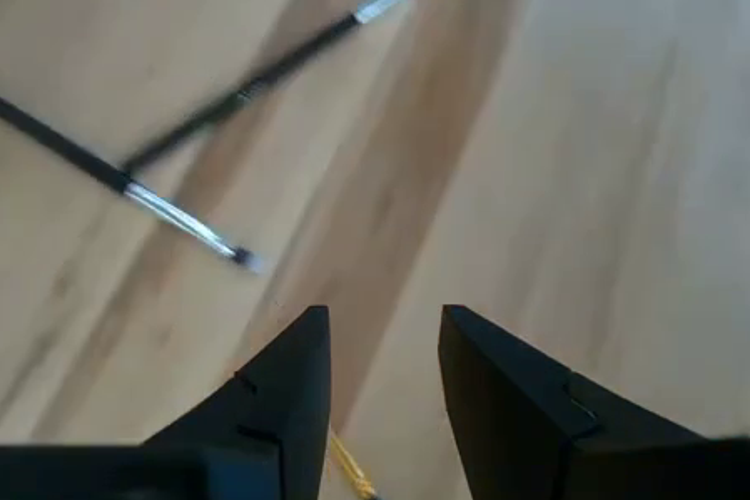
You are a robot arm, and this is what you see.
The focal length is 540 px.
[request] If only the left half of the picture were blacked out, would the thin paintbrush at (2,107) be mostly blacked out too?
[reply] yes
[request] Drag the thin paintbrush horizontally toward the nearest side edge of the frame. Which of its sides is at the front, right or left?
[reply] left
